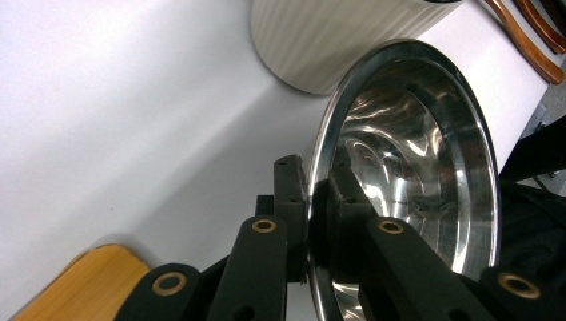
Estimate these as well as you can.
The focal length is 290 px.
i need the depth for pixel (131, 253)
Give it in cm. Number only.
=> 13.7
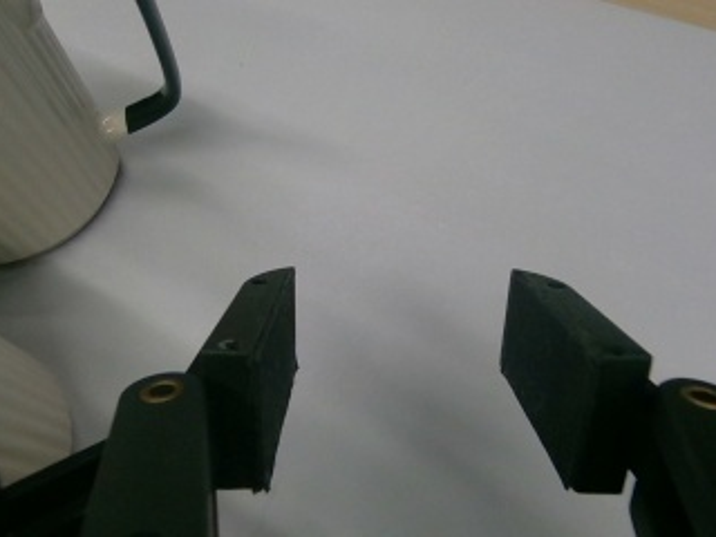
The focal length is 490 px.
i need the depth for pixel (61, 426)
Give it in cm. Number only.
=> 14.8
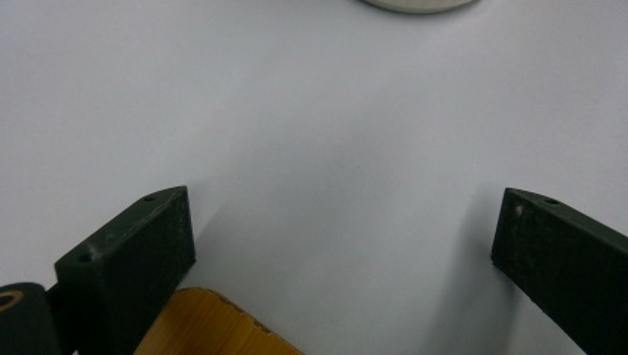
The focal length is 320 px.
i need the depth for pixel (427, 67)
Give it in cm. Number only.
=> 12.5
